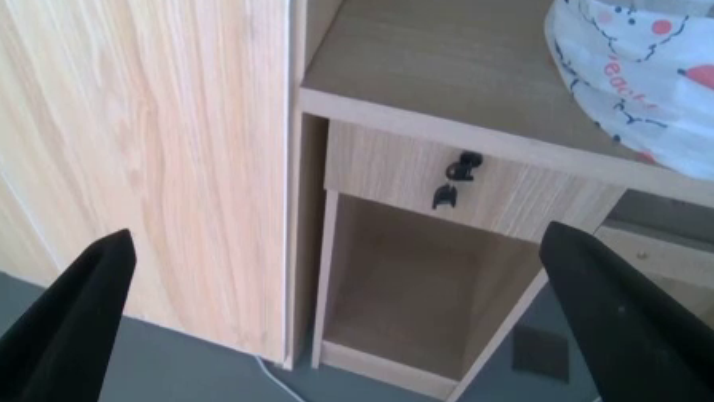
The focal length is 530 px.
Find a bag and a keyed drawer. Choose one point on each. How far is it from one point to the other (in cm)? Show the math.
Bag: at (671, 40), depth ≈ 38.5 cm
Keyed drawer: at (384, 166), depth ≈ 56.7 cm
Gap in the image plane ≈ 18.5 cm
Depth gap = 56.7 - 38.5 = 18.2 cm
Distance = √(gap in the image plane² + depth gap²) = √(18.5² + 18.2²) = 26.0 cm
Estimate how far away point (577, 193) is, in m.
0.522
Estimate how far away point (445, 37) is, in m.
0.560
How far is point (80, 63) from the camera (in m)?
0.563
